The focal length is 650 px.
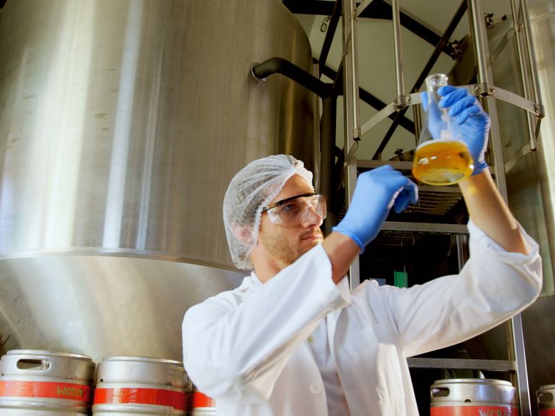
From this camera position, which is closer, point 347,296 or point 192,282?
point 347,296

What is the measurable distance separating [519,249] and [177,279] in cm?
154

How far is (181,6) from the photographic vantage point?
2.74 metres

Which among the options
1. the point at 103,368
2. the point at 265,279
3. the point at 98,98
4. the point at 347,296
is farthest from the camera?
the point at 98,98

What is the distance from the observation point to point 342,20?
345 centimetres

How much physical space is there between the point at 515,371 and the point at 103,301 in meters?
1.48

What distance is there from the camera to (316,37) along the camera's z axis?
4.57 metres

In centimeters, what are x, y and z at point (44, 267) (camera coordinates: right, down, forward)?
(-86, 22, 234)

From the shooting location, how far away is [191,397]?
2.25m

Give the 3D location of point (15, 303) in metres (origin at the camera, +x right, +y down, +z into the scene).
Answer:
(-1.01, 0.37, 2.45)

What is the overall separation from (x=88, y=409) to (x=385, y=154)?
3348mm

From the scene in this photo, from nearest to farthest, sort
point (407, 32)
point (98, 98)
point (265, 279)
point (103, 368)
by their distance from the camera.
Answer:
point (265, 279)
point (103, 368)
point (98, 98)
point (407, 32)

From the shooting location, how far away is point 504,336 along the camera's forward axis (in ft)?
8.69

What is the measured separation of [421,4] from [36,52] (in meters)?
2.28

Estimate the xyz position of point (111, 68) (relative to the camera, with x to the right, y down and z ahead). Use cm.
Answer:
(-67, -56, 259)

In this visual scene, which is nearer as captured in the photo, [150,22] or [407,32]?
[150,22]

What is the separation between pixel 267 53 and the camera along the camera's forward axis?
2.95m

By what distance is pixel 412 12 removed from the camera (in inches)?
156

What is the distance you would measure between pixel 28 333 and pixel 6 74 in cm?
118

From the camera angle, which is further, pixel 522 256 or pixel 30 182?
pixel 30 182

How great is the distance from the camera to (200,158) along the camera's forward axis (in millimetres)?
2527

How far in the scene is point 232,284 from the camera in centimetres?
248

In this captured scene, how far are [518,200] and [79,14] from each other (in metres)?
2.02
